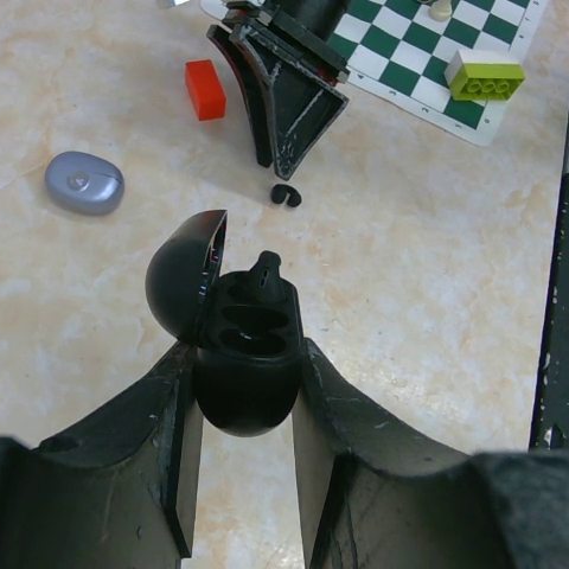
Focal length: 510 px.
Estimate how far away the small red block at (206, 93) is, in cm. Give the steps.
True span ≈ 5.5 cm
Edge pixels: (195, 62), (215, 117)
Apparent span = √((215 − 195)² + (117 − 62)²) = 59 px
Distance from the camera = focal length × true span / apparent span = 510 × 5.5 / 59 = 47.5 cm
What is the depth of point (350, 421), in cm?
8.5
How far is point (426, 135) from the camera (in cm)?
50.7
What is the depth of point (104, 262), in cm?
40.8
